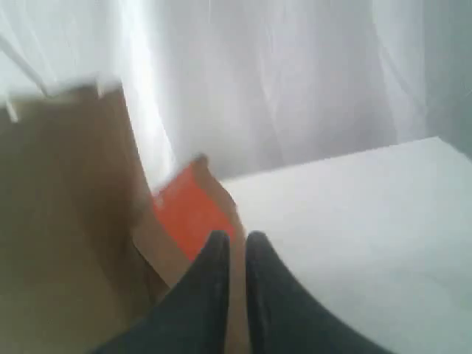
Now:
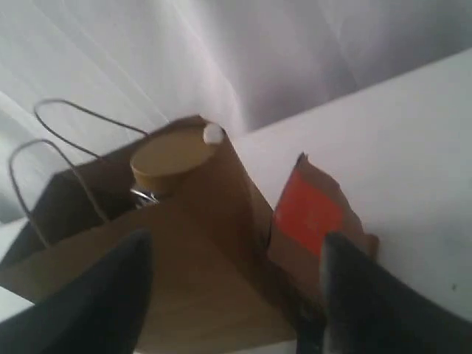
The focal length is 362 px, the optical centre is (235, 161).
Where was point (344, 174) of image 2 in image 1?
[255, 225]
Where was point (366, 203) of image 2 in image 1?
hidden
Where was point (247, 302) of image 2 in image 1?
[100, 306]
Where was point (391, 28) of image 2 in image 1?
[318, 115]
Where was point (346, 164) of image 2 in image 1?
[259, 217]
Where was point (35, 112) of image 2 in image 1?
out of view
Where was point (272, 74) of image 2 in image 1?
[208, 138]
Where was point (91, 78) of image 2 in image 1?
hidden
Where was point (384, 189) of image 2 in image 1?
[289, 238]
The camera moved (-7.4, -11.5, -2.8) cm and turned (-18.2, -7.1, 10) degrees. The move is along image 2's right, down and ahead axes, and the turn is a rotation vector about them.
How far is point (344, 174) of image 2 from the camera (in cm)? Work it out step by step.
Match in image 1: (255, 225)
Lens distortion: small
Corrected for the turn = (255, 225) rotated by (18.2, 7.1, -10) degrees = (301, 101)
Shift in y = 101 - 174 = -73 px
Pixels from centre = 101 - 161 = -60 px
Depth = (focal length * move down - pixels from centre * move ahead) / shift = (362 * (-11.5) - (-60) * (-2.8)) / (-73) = (-4163 - 168) / (-73) = -4331 / (-73) = 59.3 cm
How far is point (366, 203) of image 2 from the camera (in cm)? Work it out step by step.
Match in image 1: hidden, so can't triangulate
Depth by eye ~ 52.9 cm
